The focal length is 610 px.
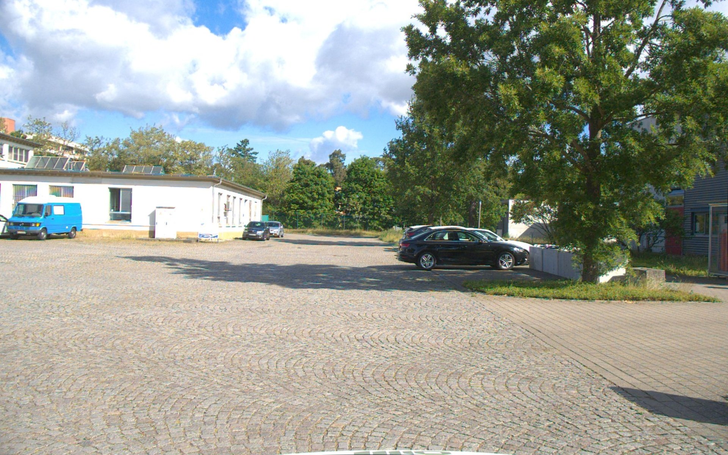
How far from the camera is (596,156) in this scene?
47.7ft

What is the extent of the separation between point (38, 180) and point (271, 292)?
34546 mm

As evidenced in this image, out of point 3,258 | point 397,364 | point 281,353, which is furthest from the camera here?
point 3,258

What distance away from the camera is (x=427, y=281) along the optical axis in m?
17.3

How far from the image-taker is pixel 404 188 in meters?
45.6

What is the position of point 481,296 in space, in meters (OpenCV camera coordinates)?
(2.48, 1.54, 13.58)

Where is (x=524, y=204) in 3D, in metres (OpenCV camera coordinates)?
(9.10, -1.11, 36.05)

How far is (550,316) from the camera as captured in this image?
34.6ft

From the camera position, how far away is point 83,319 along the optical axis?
925 centimetres

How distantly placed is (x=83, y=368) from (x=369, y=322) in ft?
14.5

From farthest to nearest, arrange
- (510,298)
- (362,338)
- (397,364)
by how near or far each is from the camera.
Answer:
(510,298)
(362,338)
(397,364)

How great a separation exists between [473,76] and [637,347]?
6.73m

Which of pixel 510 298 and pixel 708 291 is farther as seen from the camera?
pixel 708 291

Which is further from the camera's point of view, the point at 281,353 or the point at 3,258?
the point at 3,258

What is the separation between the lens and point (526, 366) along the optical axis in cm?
667

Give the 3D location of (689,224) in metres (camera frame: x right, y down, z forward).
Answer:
(14.52, 0.03, 27.83)

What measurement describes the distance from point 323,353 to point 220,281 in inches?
393

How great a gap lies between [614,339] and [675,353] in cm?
102

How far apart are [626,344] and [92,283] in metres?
12.1

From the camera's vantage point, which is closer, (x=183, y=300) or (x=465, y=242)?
(x=183, y=300)

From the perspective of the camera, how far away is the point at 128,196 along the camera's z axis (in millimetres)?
41649

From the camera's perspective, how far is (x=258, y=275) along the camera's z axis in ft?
60.6

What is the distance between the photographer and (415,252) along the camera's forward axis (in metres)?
21.8
